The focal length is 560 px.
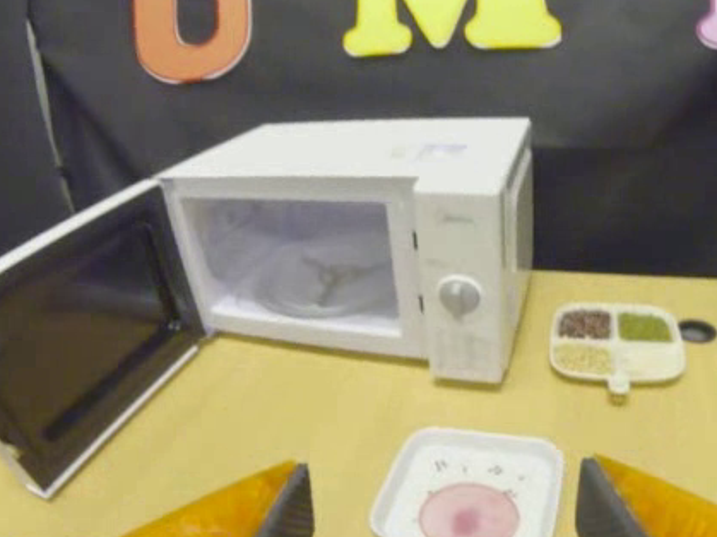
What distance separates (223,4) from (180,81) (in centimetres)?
19.8

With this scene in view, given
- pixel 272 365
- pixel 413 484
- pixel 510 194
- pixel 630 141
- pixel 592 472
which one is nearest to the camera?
pixel 592 472

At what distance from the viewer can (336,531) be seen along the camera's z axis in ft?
1.393

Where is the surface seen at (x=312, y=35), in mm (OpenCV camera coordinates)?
(-91, -461, 873)

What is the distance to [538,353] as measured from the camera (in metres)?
0.629

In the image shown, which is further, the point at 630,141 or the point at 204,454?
the point at 630,141

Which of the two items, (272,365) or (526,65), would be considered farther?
(526,65)

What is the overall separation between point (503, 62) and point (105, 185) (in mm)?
919

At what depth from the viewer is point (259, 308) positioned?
0.728 meters

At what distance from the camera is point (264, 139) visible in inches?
32.14

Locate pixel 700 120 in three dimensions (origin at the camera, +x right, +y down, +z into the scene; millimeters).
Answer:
(540, -271, 716)

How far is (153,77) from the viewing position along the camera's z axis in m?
1.005

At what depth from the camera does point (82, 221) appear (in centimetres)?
54.9

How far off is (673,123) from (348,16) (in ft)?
1.897

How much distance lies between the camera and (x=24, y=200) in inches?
37.44

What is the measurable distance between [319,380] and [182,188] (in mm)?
311

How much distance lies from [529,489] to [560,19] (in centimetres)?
76.0

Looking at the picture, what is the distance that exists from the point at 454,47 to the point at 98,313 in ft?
2.286

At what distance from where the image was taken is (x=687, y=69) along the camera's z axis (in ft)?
2.257

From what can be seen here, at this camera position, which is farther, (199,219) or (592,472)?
(199,219)

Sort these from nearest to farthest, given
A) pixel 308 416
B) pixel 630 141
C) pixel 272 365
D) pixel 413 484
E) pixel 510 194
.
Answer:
pixel 413 484 → pixel 510 194 → pixel 308 416 → pixel 272 365 → pixel 630 141

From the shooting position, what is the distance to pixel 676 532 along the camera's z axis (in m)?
0.094

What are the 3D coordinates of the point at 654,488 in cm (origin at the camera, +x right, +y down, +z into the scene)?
(7.4, 6.6, 11.5)
